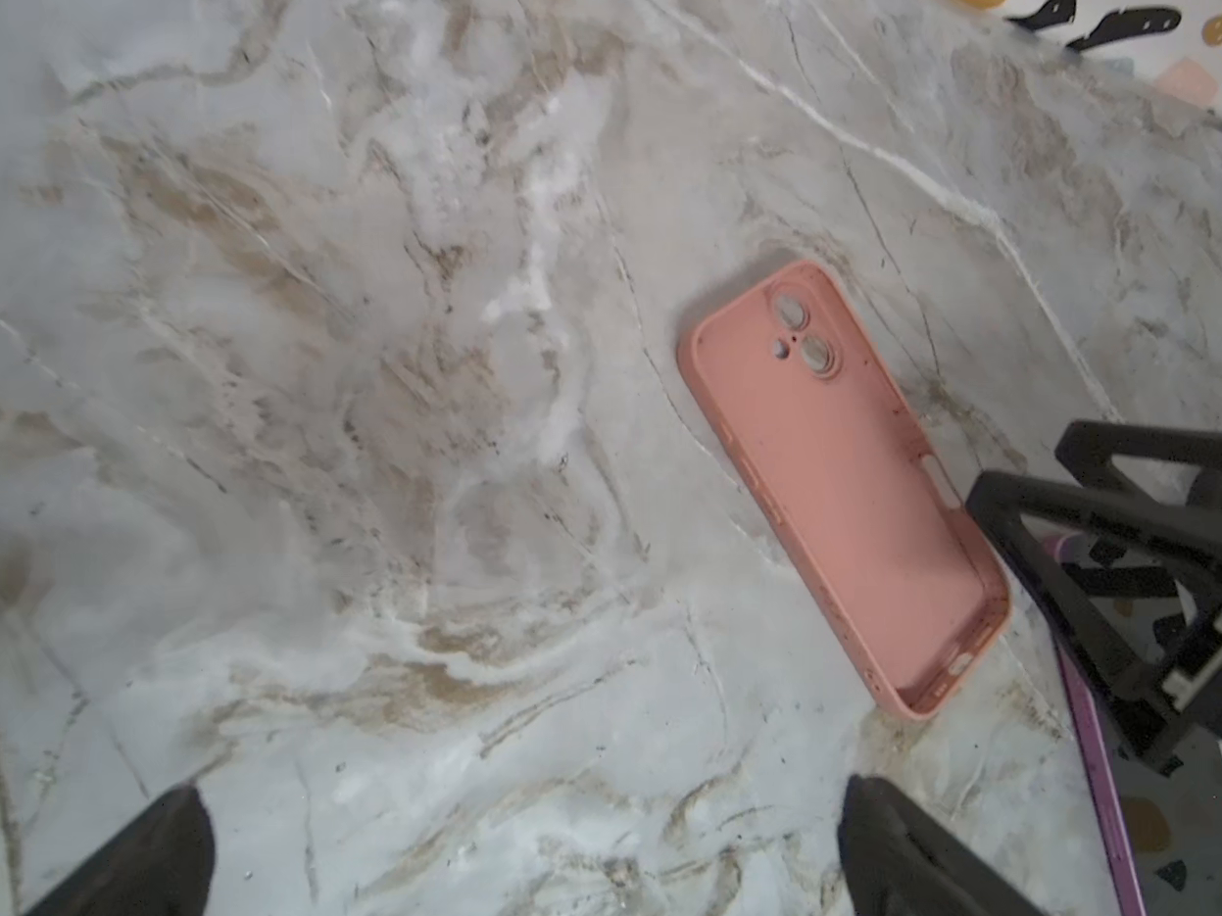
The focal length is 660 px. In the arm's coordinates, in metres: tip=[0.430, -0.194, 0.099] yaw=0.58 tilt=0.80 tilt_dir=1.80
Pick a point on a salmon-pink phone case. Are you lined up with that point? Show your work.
Salmon-pink phone case: pixel (818, 430)
Where the gripper would land if lowered vertically: (407, 749)
Error right in the image ~ 0.148 m
Error up in the image ~ 0.096 m
Image right, in the arm's axes = (cos(yaw), sin(yaw)) = (cos(0.58), sin(0.58)) = (0.836, 0.548)
Image up, in the arm's axes = (-sin(yaw), cos(yaw)) = (-0.548, 0.836)
Move = error right * image right + error up * image up = 0.148 * (0.836, 0.548) + 0.096 * (-0.548, 0.836) = (0.071, 0.161) m
Goal = tip + move = (0.430, -0.194) + (0.071, 0.161) = (0.501, -0.033) m
Length of the move = sqrt(0.071**2 + 0.161**2) = 0.176 m
Lined up (within 0.02 m)? 0.176 >= 0.02, so no
